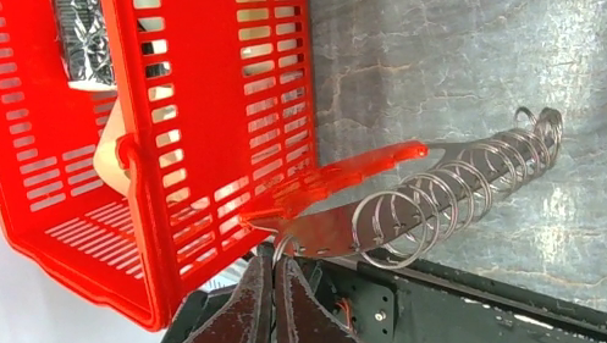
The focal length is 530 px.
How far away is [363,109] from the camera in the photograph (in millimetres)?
515

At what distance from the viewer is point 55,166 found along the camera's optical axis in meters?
0.612

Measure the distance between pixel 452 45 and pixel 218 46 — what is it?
190mm

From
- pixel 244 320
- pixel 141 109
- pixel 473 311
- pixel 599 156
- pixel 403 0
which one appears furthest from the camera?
pixel 473 311

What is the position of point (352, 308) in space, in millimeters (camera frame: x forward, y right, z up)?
(576, 54, -152)

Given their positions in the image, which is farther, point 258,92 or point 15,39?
point 15,39

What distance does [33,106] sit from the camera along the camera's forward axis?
22.99 inches

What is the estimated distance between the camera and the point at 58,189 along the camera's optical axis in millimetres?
617

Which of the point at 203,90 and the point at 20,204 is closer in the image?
the point at 203,90

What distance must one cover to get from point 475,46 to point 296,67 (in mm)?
164

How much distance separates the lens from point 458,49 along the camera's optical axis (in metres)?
0.438

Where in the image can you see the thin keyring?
(450, 188)

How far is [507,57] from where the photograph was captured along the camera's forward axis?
0.415 m

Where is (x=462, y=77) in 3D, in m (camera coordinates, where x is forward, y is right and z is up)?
(0.443, 0.130, 0.076)

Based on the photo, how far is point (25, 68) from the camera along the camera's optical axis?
0.571m

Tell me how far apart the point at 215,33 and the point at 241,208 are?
15.0 centimetres

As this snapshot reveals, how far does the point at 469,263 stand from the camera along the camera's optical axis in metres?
0.483

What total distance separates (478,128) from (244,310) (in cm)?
38.3
